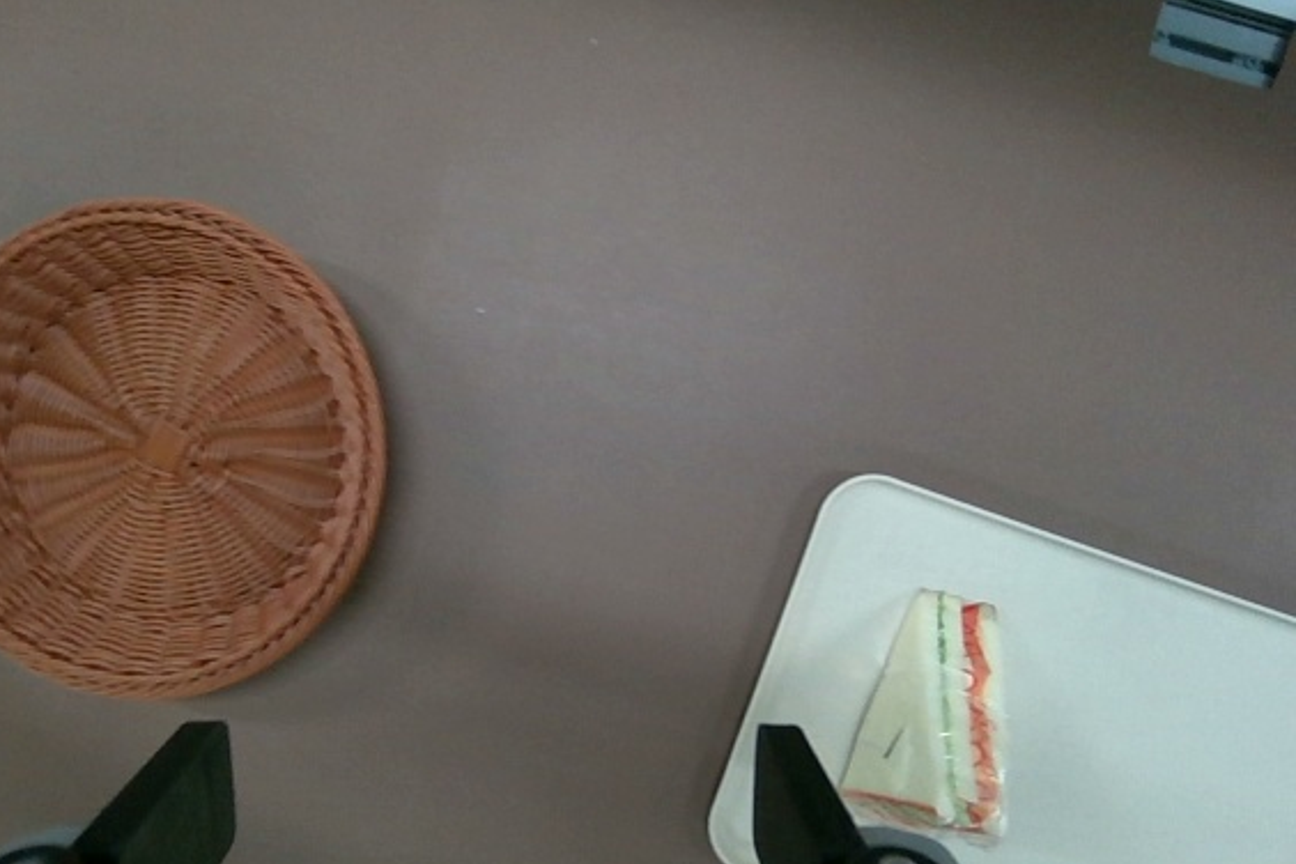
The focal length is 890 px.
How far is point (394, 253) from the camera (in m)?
0.56
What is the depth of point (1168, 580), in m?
0.54
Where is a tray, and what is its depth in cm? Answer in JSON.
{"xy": [1150, 681], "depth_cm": 54.7}
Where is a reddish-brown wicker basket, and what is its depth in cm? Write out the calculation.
Position in the image: (143, 449)
Endpoints: (144, 201), (144, 695)
Apparent span = 695 - 201 = 494 px
Physical span ≈ 28.9 cm
Distance = focal length * physical span / apparent span = 890 * 28.9 / 494 = 52.1 cm
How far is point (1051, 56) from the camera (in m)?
0.54
